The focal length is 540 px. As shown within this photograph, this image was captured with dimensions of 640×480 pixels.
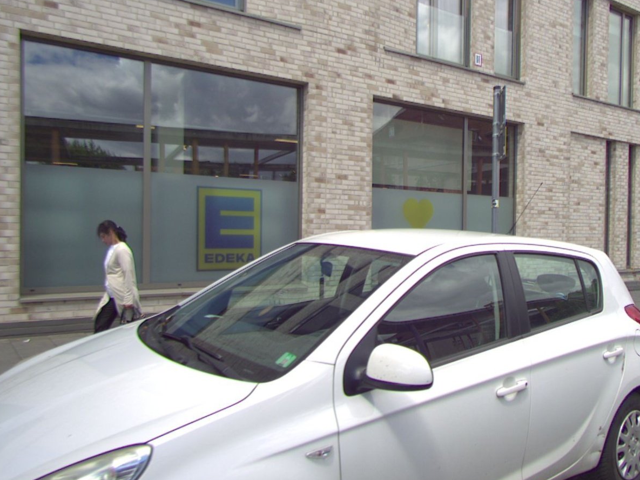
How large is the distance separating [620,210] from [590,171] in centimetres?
155

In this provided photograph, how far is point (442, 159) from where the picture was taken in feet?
35.5

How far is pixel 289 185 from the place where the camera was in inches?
353

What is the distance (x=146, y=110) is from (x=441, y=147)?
5.73m

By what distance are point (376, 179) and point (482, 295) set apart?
21.4ft

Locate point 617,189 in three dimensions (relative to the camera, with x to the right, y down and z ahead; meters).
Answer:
(7.57, -1.25, 12.97)

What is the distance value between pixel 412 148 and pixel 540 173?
3254 mm

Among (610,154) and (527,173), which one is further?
(610,154)

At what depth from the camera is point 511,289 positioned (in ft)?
13.1

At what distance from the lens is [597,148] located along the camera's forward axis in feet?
40.9

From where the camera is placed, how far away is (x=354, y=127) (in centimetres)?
925

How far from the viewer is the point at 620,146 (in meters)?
13.1

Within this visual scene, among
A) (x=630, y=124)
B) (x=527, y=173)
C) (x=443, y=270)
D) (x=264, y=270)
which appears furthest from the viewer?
(x=630, y=124)

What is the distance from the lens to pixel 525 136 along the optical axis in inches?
445

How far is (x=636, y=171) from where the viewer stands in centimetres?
1342

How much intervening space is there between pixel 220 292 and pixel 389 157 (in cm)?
767

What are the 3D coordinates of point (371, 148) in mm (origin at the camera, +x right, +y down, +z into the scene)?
(981, -1640, 9931)

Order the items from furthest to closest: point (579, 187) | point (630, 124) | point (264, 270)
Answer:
1. point (630, 124)
2. point (579, 187)
3. point (264, 270)

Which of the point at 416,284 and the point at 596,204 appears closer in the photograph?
the point at 416,284

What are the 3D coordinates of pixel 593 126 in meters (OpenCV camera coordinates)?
(6.60, -2.64, 12.32)

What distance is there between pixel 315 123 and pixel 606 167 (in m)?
8.11

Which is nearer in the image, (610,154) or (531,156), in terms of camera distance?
(531,156)

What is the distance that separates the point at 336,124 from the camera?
9.10 meters
